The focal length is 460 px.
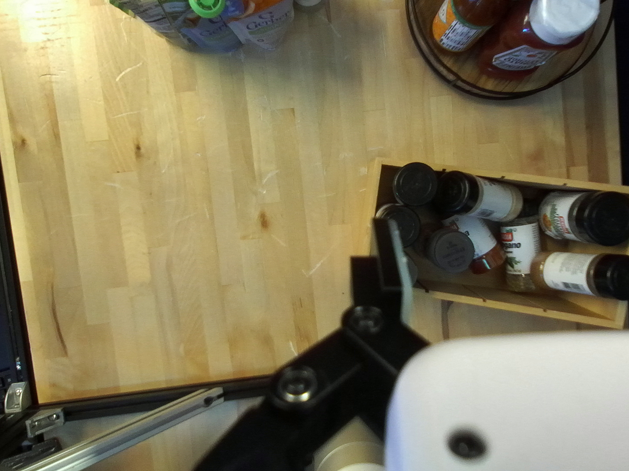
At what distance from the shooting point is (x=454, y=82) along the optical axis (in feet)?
1.771

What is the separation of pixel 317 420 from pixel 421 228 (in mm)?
376

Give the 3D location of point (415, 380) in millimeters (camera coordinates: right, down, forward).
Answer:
(19, 27, 85)

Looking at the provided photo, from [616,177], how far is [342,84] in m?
0.372

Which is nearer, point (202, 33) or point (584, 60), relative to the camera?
point (202, 33)

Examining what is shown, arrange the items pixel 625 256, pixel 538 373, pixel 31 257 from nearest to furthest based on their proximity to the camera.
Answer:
1. pixel 538 373
2. pixel 625 256
3. pixel 31 257

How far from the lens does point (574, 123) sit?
56.5 centimetres

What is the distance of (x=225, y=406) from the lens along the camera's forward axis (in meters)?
0.596

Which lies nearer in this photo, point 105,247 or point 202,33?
point 202,33

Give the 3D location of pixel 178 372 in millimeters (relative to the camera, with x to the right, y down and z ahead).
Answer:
(-171, 174, 595)

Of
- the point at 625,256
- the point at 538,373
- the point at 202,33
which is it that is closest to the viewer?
the point at 538,373

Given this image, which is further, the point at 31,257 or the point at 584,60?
the point at 31,257

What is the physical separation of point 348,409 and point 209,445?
0.562 m

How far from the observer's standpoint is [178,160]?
57.0 cm

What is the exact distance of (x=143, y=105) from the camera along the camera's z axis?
56.4 centimetres

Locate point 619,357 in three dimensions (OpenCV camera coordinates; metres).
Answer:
(0.057, 0.023, 0.083)

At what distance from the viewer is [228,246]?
1.904 ft

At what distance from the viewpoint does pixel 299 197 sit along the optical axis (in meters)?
0.574

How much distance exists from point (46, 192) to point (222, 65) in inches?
10.38

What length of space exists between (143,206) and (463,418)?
556 mm

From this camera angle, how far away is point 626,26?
739 mm

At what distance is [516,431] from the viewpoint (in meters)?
0.071

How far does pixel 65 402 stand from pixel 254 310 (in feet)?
0.857
